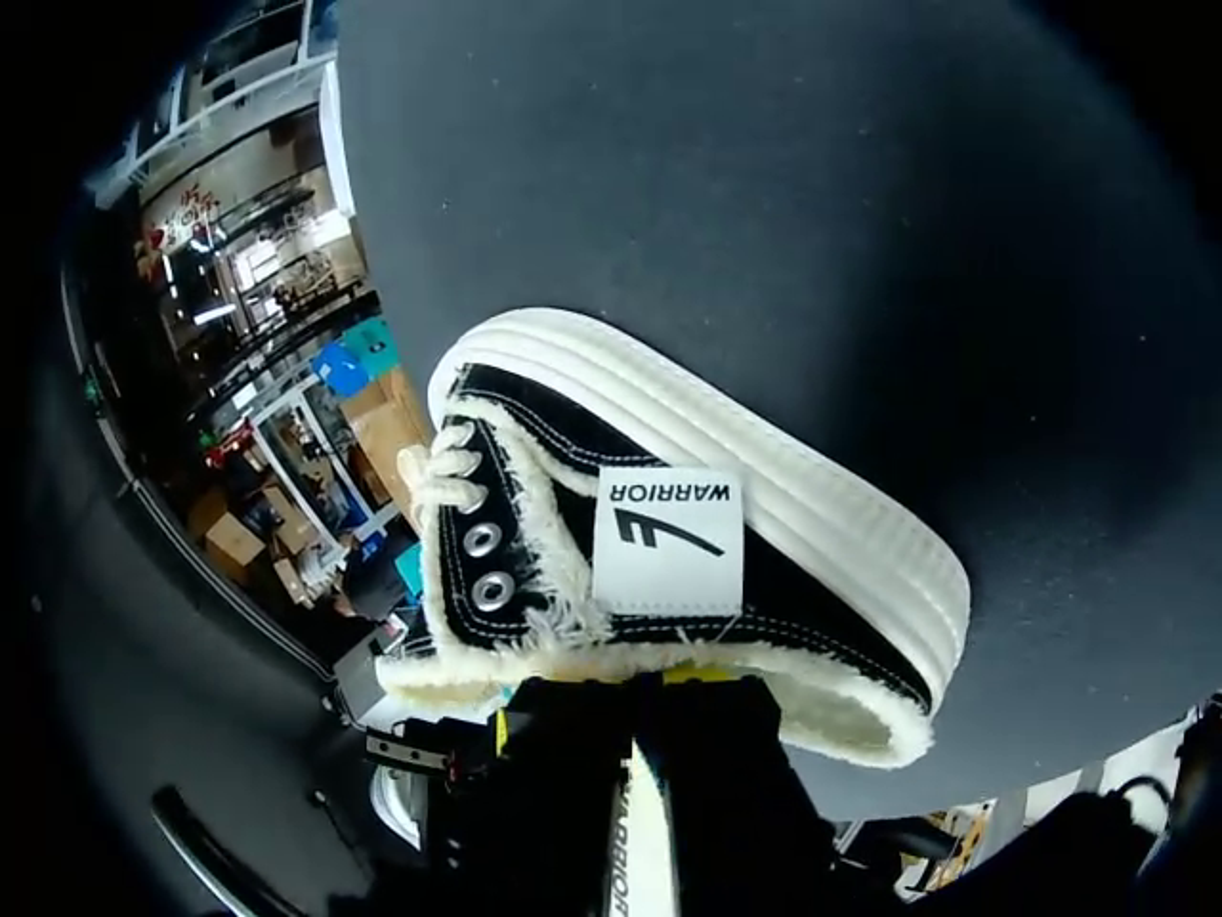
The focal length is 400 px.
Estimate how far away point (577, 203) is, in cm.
10.9
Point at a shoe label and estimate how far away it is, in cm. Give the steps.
Position in the image: (669, 524)
Endpoints: (594, 542), (741, 542)
Size in the image = 741 - 594 = 147 px
Real size ≈ 3.4 cm
Depth = focal length * real size / size in the image = 400 * 3.4 / 147 = 9.3 cm
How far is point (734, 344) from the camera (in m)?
0.107
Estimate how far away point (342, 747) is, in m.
2.334
